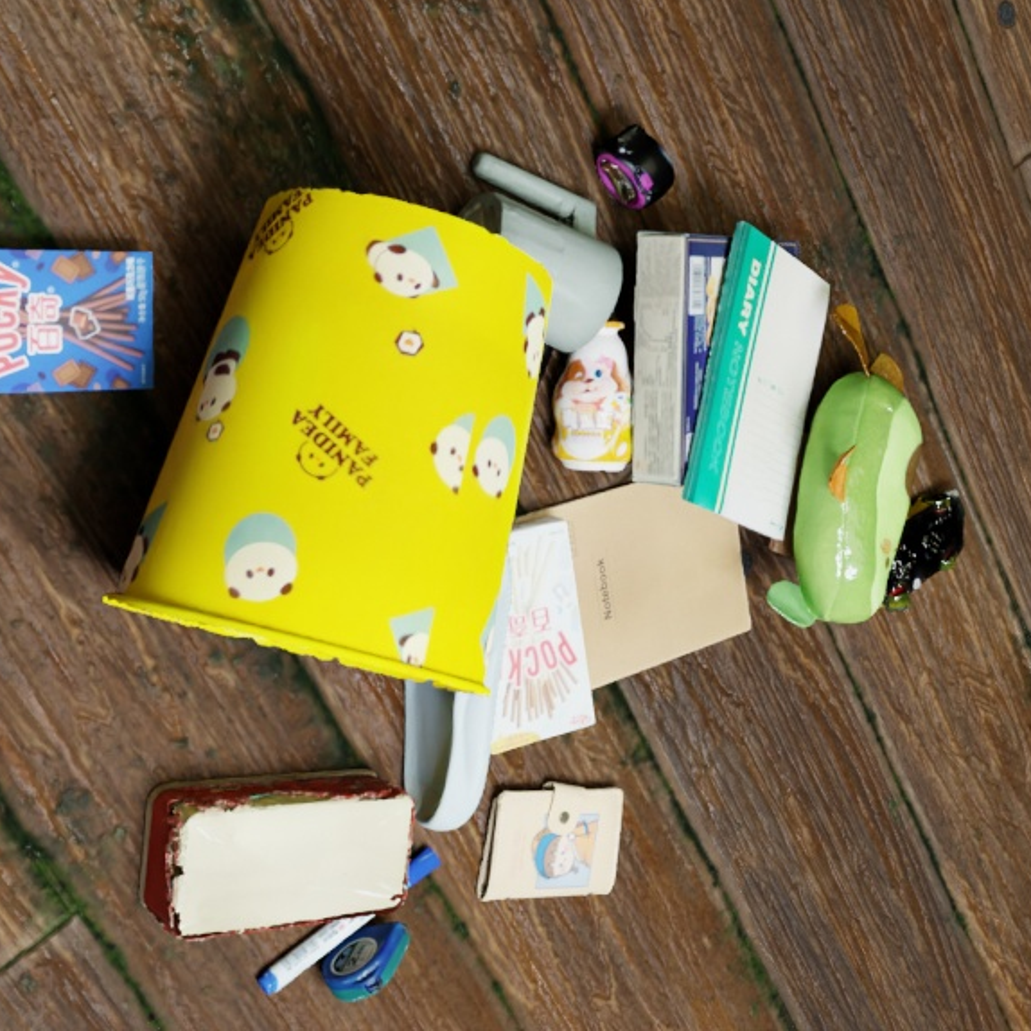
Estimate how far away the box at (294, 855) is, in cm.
106.7
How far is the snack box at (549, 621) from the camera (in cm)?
118.7
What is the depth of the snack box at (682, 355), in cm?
123.8
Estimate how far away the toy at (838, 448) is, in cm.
127.4
